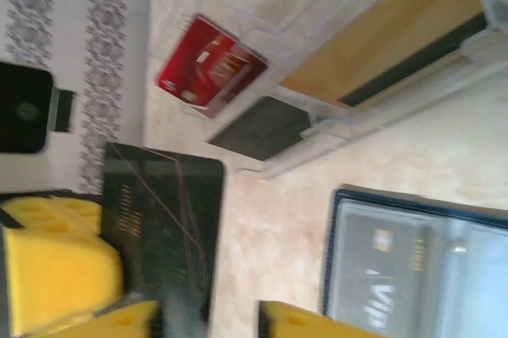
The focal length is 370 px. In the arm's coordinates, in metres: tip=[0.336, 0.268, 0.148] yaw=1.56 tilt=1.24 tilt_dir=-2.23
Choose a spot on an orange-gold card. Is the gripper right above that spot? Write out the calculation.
Orange-gold card: at (383, 41)
Going straight down, the gripper lands at: (211, 319)
Error right in the image ~ -0.019 m (as if seen from straight overhead; perspective puts the point's pixel right of the landing spot)
Error up in the image ~ 0.108 m
Image right, in the arm's axes = (cos(yaw), sin(yaw)) = (cos(1.56), sin(1.56)) = (0.011, 1.000)
Image up, in the arm's axes = (-sin(yaw), cos(yaw)) = (-1.000, 0.011)
Move = error right * image right + error up * image up = -0.019 * (0.011, 1.000) + 0.108 * (-1.000, 0.011) = (-0.108, -0.018) m
Target = tip + move = (0.336, 0.268) + (-0.108, -0.018) = (0.228, 0.250) m
Distance to move = sqrt((-0.108)**2 + (-0.018)**2) = 0.109 m
Lined up (within 0.02 m)? 0.109 >= 0.02, so no
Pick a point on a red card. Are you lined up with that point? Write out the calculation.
Red card: at (210, 60)
Going straight down, the gripper lands at: (211, 319)
Error right in the image ~ -0.119 m
Error up in the image ~ 0.137 m
Image right, in the arm's axes = (cos(yaw), sin(yaw)) = (cos(1.56), sin(1.56)) = (0.011, 1.000)
Image up, in the arm's axes = (-sin(yaw), cos(yaw)) = (-1.000, 0.011)
Move = error right * image right + error up * image up = -0.119 * (0.011, 1.000) + 0.137 * (-1.000, 0.011) = (-0.138, -0.117) m
Target = tip + move = (0.336, 0.268) + (-0.138, -0.117) = (0.198, 0.151) m
Distance to move = sqrt((-0.138)**2 + (-0.117)**2) = 0.181 m
Lined up (within 0.02 m)? 0.181 >= 0.02, so no
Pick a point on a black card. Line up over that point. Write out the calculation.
Black card: at (164, 223)
Going straight down, the gripper lands at: (211, 319)
Error right in the image ~ -0.008 m
Error up in the image ~ 0.025 m
Image right, in the arm's axes = (cos(yaw), sin(yaw)) = (cos(1.56), sin(1.56)) = (0.011, 1.000)
Image up, in the arm's axes = (-sin(yaw), cos(yaw)) = (-1.000, 0.011)
Move = error right * image right + error up * image up = -0.008 * (0.011, 1.000) + 0.025 * (-1.000, 0.011) = (-0.025, -0.008) m
Target = tip + move = (0.336, 0.268) + (-0.025, -0.008) = (0.311, 0.260) m
Distance to move = sqrt((-0.025)**2 + (-0.008)**2) = 0.026 m
Lined up before the move (within 0.02 m)? 0.026 >= 0.02, so no
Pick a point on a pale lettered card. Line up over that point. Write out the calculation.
Pale lettered card: at (391, 264)
Going straight down, the gripper lands at: (211, 319)
Error right in the image ~ -0.048 m (as if seen from straight overhead; perspective puts the point's pixel right of the landing spot)
Error up in the image ~ 0.006 m
Image right, in the arm's axes = (cos(yaw), sin(yaw)) = (cos(1.56), sin(1.56)) = (0.011, 1.000)
Image up, in the arm's axes = (-sin(yaw), cos(yaw)) = (-1.000, 0.011)
Move = error right * image right + error up * image up = -0.048 * (0.011, 1.000) + 0.006 * (-1.000, 0.011) = (-0.007, -0.048) m
Target = tip + move = (0.336, 0.268) + (-0.007, -0.048) = (0.329, 0.220) m
Distance to move = sqrt((-0.007)**2 + (-0.048)**2) = 0.049 m
Lined up before the move (within 0.02 m)? 0.049 >= 0.02, so no
